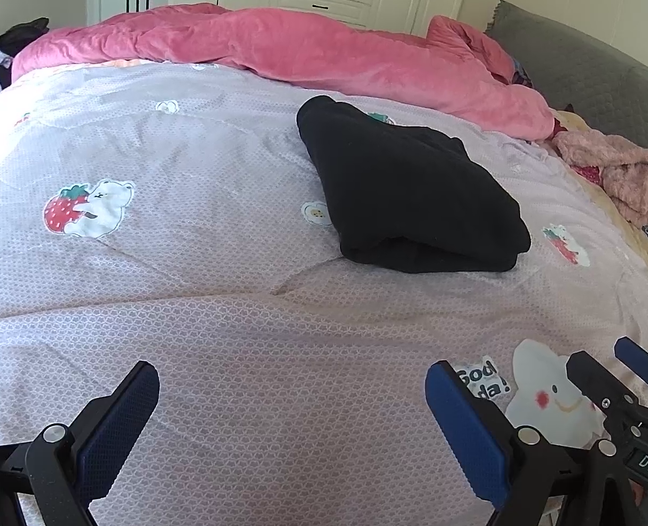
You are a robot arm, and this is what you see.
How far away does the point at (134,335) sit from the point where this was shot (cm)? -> 16.8 centimeters
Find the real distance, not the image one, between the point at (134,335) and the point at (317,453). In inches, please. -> 4.9 inches
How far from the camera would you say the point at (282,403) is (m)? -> 0.170 meters
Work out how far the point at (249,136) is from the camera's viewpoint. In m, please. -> 0.378 meters
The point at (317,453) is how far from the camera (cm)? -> 15.5 centimeters
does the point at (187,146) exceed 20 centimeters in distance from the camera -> Yes
